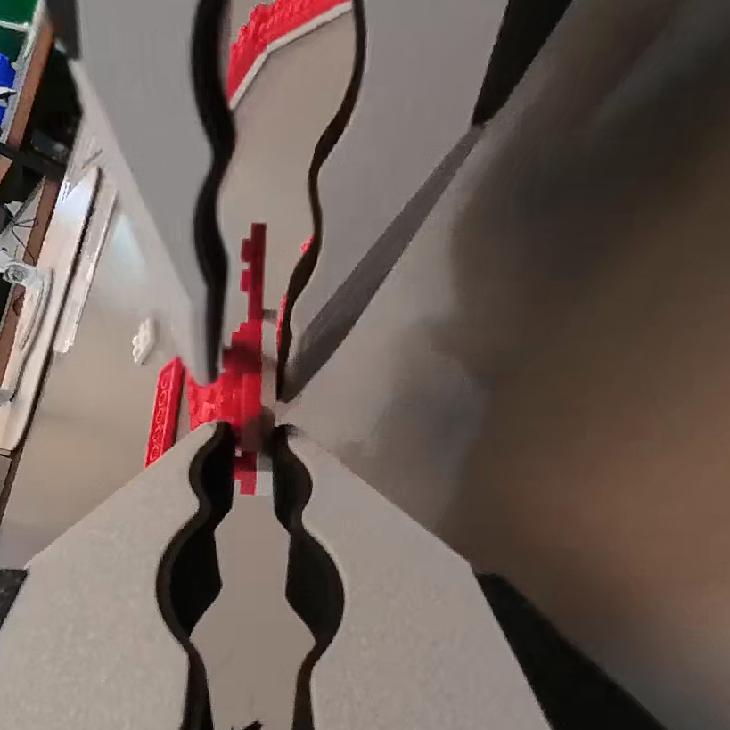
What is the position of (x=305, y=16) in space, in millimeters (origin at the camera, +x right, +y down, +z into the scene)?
(-26, -120, 288)

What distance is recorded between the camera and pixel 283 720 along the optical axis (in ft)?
0.519

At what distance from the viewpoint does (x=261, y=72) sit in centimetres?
32.8

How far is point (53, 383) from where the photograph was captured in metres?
0.472

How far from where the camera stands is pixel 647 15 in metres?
0.160

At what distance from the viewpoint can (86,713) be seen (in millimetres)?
66

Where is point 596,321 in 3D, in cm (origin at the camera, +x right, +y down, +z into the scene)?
(3.8, -0.5, 13.8)

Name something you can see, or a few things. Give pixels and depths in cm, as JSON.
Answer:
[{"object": "small red lego assembly", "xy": [245, 383], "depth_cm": 13.7}]

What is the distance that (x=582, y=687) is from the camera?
7.9 centimetres

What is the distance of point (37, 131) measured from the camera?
72.09 inches

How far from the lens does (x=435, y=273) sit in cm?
18.0

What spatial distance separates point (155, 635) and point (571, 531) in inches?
2.89
